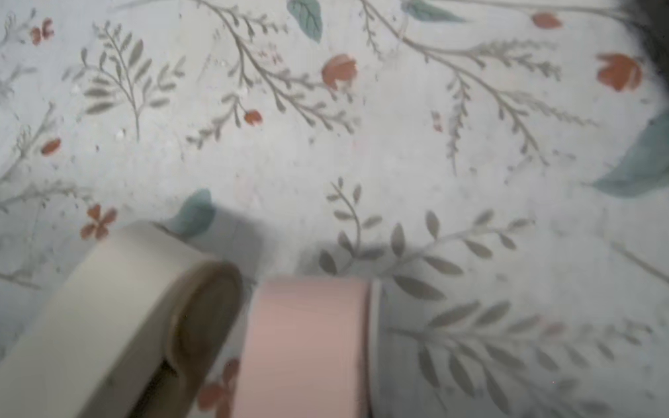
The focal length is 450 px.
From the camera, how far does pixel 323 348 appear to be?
0.08 m

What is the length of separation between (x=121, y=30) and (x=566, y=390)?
7.09 inches

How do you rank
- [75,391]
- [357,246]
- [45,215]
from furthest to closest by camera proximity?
[45,215] > [357,246] > [75,391]

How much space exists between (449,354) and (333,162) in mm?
58

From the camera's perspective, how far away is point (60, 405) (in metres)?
0.08

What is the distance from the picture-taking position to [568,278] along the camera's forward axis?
0.11 meters

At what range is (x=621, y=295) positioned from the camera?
104 millimetres

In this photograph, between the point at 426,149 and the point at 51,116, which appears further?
the point at 51,116

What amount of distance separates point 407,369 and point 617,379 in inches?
1.74

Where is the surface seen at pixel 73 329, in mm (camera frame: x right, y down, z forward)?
(-54, 23, 89)

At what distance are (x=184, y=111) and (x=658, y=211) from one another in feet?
0.45

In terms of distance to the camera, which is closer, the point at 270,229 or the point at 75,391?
the point at 75,391

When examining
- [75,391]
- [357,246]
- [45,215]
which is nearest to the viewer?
[75,391]

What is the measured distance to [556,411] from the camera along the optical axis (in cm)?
9.9

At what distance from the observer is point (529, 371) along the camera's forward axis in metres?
0.10

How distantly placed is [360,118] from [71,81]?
0.369 feet

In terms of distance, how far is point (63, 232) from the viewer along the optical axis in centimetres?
13.9

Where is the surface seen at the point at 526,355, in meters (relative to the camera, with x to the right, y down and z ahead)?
(0.043, 0.031, 0.103)

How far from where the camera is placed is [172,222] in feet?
0.44

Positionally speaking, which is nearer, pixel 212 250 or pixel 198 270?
pixel 198 270

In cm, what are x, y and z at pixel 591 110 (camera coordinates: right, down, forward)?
(6.8, -2.5, 12.1)

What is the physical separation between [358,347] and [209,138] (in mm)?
89

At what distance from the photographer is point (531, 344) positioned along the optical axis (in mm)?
104
